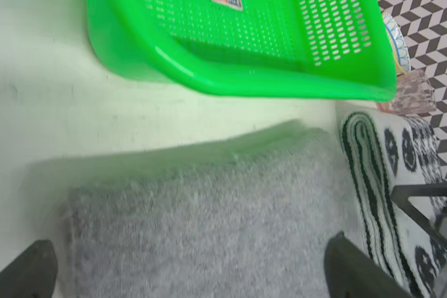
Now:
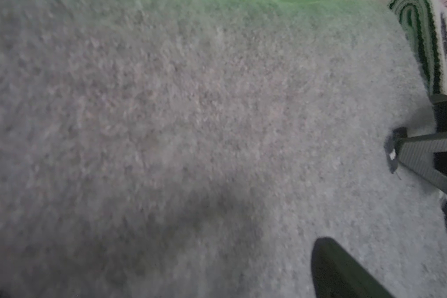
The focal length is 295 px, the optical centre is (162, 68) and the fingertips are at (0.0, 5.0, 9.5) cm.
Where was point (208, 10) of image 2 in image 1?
[190, 182]
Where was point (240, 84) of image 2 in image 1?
[208, 226]
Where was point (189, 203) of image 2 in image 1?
out of view
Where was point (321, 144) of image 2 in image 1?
[267, 258]
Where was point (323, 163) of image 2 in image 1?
[270, 271]
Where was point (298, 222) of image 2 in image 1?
out of view
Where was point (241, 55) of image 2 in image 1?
[209, 208]
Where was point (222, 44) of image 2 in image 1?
[197, 203]
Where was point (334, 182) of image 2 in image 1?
[279, 284]
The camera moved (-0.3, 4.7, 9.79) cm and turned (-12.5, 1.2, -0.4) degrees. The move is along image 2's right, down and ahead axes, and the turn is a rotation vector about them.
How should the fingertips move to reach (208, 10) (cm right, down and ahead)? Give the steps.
Same point in image 1: (190, 182)
Lens distortion: small, but non-square pixels can throw off triangulation
Depth by eye ≈ 11.3 cm
Right of the camera = (x - centre x) × depth / focal length = (208 - 162) × 11.3 / 295 = 1.8 cm
Down from the camera = (y - centre y) × depth / focal length = (10 - 68) × 11.3 / 295 = -2.2 cm
Offset = (right, down, depth) - fingertips = (1.8, -2.2, 11.3) - (0.0, 5.0, 9.5) = (1.8, -7.2, 1.8) cm
Between the fingers? no
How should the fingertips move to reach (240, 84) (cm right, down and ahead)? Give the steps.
Same point in image 1: (208, 226)
Lens distortion: small, but non-square pixels can throw off triangulation
Depth by eye ≈ 11.7 cm
Right of the camera = (x - centre x) × depth / focal length = (240 - 162) × 11.7 / 295 = 3.1 cm
Down from the camera = (y - centre y) × depth / focal length = (84 - 68) × 11.7 / 295 = 0.6 cm
Offset = (right, down, depth) - fingertips = (3.1, 0.6, 11.7) - (0.0, 5.0, 9.5) = (3.1, -4.4, 2.2) cm
Between the fingers? no
